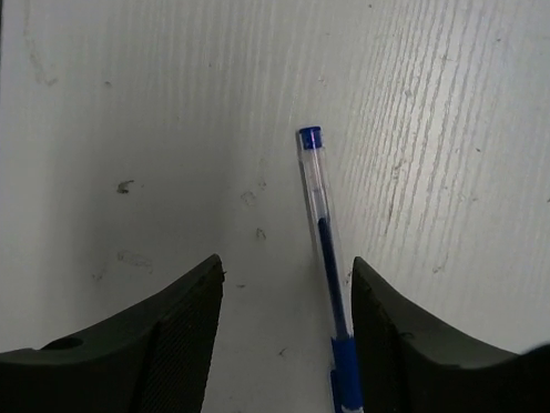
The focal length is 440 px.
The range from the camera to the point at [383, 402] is 8 centimetres.
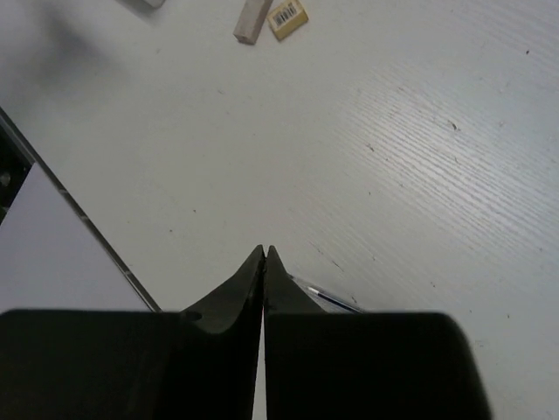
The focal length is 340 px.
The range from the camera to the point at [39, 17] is 47 centimetres.
